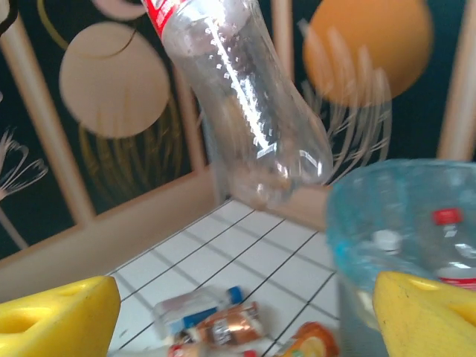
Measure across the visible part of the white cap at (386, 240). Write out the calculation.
True size ≈ 3.5 cm
Opposite edges: (372, 237), (400, 244)
Size in pixels = √((400 - 372)² + (244 - 237)²) = 29 px
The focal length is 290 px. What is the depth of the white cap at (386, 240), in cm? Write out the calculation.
Distance from the camera = focal length × true size / size in pixels = 290 × 3.5 / 29 = 35.0 cm
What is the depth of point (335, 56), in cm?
57.7
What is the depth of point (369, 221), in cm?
36.9
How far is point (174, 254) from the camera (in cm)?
72.1
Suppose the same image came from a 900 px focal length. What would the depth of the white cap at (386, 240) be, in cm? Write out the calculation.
Distance from the camera = focal length × true size / size in pixels = 900 × 3.5 / 29 = 108.6 cm
